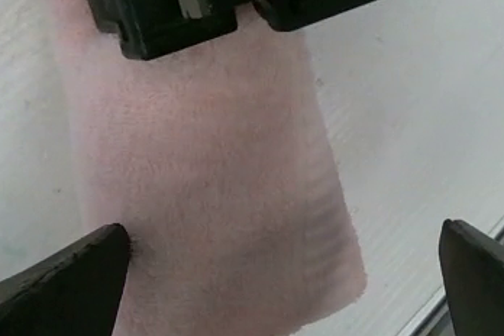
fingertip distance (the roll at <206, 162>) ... 3.0 cm
